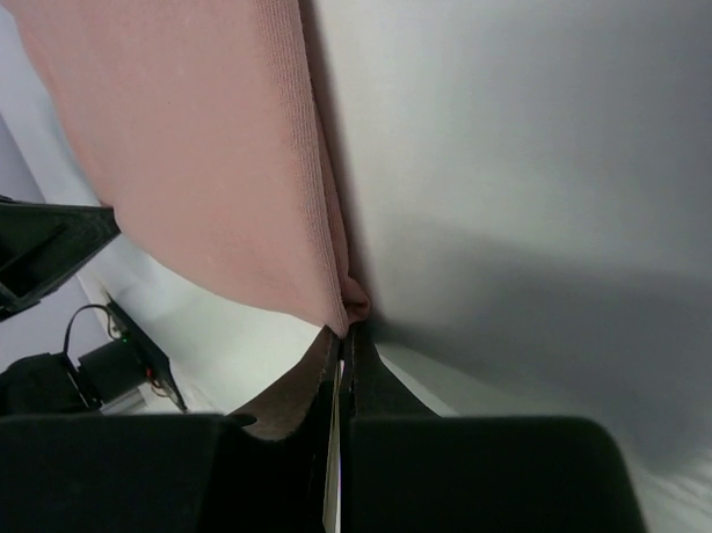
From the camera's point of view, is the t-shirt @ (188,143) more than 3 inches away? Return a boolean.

True

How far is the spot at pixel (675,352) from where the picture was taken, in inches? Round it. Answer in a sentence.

Its depth is about 3 inches.

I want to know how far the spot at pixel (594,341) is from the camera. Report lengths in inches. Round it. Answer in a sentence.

Its depth is about 3 inches.

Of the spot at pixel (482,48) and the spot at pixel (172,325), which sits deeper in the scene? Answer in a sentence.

The more distant is the spot at pixel (172,325).

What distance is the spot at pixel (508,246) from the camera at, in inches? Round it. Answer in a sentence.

Its depth is about 3 inches.

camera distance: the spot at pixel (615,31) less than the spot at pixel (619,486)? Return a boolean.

False

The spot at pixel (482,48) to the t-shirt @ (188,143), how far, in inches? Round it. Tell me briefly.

roughly 5 inches

